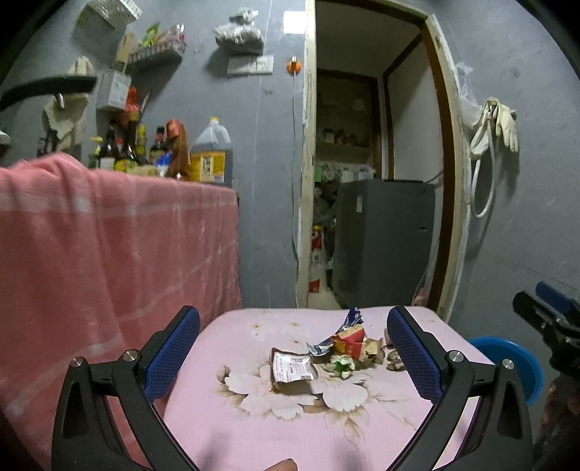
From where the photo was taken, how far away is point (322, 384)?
0.225 metres

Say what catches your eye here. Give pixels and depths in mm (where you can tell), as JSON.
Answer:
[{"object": "blue bucket", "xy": [529, 372]}, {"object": "pink cloth-covered table", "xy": [253, 428], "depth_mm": 159}, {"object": "hose", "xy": [492, 158]}, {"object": "flat silver packet", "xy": [292, 367], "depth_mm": 231}, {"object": "grey appliance", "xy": [384, 238], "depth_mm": 1150}, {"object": "red carton", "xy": [348, 342], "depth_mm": 260}]

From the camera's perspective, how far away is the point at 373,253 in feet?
3.808

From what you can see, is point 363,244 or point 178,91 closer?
point 178,91

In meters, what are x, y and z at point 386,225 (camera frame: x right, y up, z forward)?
(0.525, 0.103, 1.138)

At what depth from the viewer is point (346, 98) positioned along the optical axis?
1816 millimetres

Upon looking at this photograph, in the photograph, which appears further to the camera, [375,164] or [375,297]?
[375,164]

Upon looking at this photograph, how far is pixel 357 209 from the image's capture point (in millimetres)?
1235

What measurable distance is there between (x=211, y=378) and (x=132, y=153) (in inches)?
25.10

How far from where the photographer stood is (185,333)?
9.2 centimetres

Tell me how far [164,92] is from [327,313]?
96.2cm

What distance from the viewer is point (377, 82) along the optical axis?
1691mm

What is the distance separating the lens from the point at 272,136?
2.268ft

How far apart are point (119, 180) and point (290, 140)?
64.4 centimetres

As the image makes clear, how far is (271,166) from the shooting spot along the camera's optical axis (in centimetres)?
71.2

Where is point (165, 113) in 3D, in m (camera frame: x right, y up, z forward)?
(-0.482, 0.502, 0.643)

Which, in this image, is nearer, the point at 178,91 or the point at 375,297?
the point at 178,91

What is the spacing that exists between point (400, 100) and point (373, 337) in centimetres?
194.1
